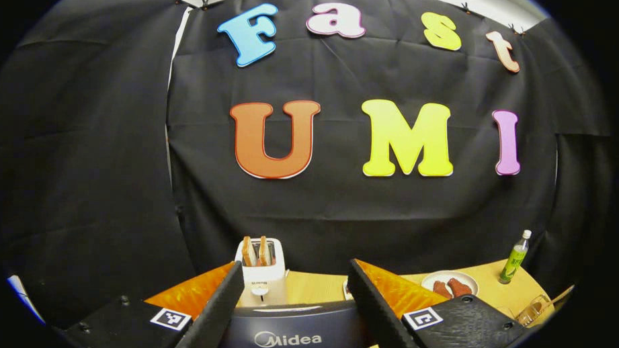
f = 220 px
distance point <210, 147> and point <256, 139>
Give it in cm. A rough figure will do.

17

How far into the scene is point <175, 144>, counting from the camera? Give it in cm. A rough figure will do.

69

Which has more distance from the camera: point <256, 139> or point <367, 297>?

point <256, 139>

Where along the depth axis is point <185, 218>, counting from the camera? Give it in cm. A rough figure will do.

74

